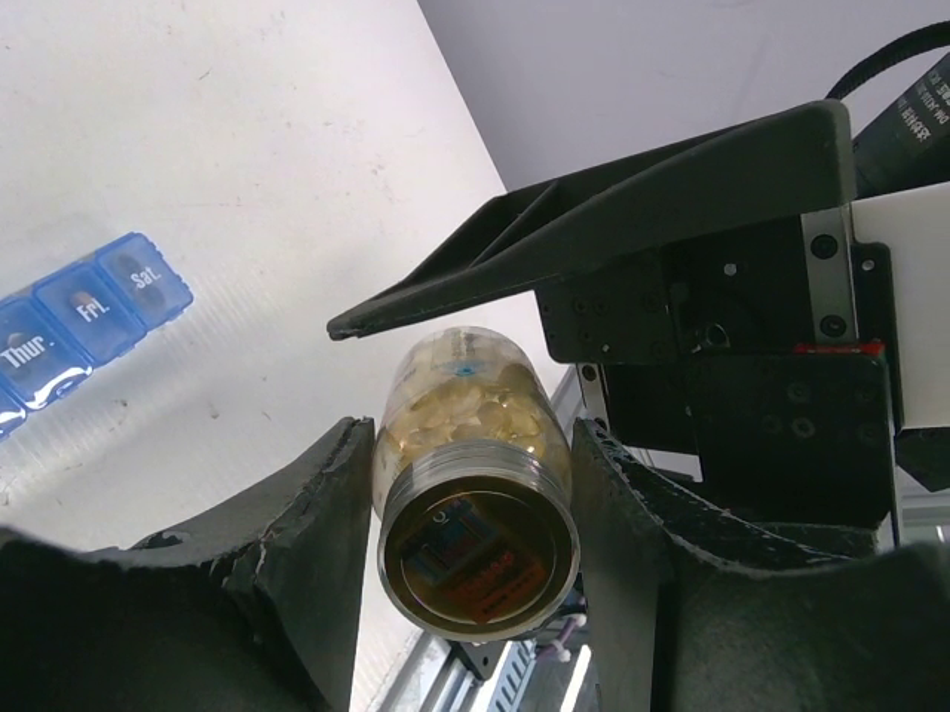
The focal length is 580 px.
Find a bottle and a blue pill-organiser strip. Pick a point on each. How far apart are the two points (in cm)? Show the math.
Bottle: at (480, 556), depth ≈ 11.2 cm
Blue pill-organiser strip: at (83, 315), depth ≈ 23.4 cm
Gap across the image ≈ 17.0 cm
Depth gap = 23.4 - 11.2 = 12.2 cm
Distance = √(gap across the image² + depth gap²) = √(17.0² + 12.2²) = 20.9 cm
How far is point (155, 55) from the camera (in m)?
0.31
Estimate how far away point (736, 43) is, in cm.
49.6
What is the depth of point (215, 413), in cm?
29.3
